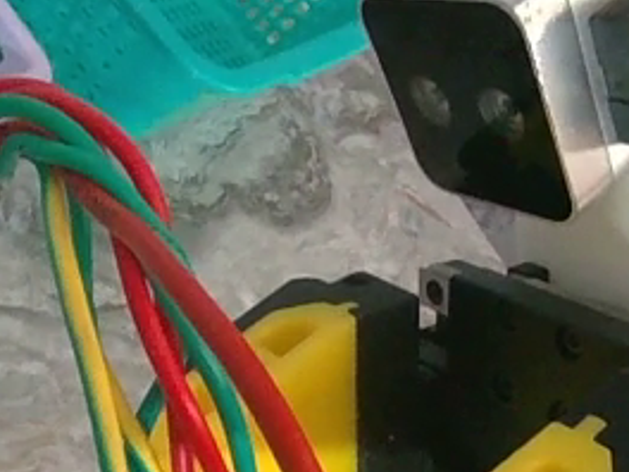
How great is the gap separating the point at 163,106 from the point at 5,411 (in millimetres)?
154

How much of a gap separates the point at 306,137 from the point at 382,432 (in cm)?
45.1

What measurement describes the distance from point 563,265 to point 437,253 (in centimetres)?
47.3

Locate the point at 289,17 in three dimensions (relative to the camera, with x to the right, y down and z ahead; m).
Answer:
(-0.016, -0.141, 0.630)

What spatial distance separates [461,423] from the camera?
0.191 m

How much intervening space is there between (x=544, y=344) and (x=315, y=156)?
465 millimetres

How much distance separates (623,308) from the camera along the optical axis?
178mm

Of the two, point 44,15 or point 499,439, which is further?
point 44,15

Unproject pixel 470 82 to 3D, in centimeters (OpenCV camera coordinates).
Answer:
(2.6, -2.5, 15.5)

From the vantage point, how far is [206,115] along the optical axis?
572mm

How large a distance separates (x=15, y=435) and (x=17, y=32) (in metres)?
0.156

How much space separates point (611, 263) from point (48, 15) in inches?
13.25

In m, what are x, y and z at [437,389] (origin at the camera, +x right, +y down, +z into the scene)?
(0.026, 0.033, 0.195)

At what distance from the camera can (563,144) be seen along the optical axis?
0.148m

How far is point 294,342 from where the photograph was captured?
0.607 feet

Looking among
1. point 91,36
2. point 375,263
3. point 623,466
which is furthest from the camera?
point 375,263

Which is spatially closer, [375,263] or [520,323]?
[520,323]

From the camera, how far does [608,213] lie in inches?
6.73

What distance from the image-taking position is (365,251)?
602 millimetres

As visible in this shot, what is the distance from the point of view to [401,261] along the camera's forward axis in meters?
0.622

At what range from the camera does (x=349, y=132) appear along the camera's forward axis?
674 millimetres

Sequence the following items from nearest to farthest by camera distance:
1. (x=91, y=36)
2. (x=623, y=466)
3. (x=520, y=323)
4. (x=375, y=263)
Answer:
(x=623, y=466), (x=520, y=323), (x=91, y=36), (x=375, y=263)

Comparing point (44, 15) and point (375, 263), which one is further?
point (375, 263)
